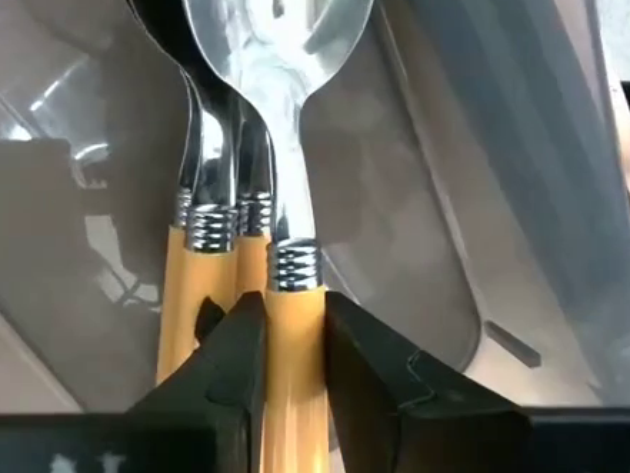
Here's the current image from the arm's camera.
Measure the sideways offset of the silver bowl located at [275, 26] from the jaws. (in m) Left 0.007 m
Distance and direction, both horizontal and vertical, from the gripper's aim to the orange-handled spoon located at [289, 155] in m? Left 0.004 m; up 0.038 m
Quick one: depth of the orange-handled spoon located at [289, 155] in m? About 0.094 m
